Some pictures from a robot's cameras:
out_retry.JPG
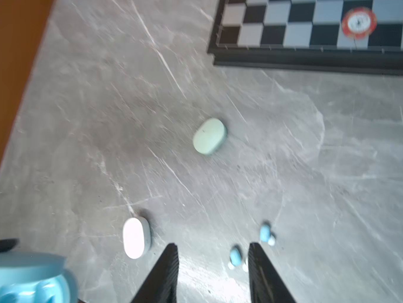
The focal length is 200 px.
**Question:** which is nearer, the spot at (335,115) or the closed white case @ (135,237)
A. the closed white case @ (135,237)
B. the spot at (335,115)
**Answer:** B

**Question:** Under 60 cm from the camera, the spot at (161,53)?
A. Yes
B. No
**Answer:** A

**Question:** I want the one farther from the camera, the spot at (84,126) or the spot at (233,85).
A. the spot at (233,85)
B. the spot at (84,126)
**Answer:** B

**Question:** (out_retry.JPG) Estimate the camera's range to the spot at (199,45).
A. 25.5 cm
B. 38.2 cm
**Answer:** B

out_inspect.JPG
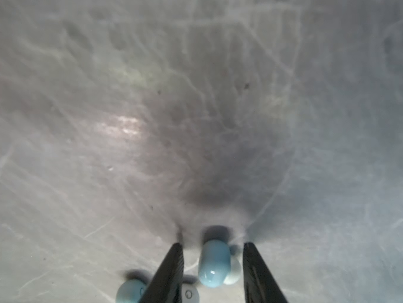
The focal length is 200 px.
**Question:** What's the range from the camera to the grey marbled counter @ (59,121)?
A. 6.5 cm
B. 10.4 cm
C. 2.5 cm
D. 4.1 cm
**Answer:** A

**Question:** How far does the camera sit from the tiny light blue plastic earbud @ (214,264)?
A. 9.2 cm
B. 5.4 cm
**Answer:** A

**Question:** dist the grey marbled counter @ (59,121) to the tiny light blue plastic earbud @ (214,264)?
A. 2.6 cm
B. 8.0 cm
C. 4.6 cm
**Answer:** B

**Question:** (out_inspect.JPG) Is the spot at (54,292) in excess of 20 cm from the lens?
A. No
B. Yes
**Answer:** A

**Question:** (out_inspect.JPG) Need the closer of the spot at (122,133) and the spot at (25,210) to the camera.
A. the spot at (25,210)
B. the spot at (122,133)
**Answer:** B

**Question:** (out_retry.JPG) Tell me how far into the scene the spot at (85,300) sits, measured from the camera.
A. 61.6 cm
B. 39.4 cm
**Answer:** B

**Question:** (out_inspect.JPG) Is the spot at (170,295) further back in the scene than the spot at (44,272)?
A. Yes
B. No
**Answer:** B

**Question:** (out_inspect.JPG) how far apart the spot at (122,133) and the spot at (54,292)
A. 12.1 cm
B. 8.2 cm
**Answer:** A

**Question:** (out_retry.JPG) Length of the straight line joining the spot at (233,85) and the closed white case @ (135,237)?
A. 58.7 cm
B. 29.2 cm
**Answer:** B

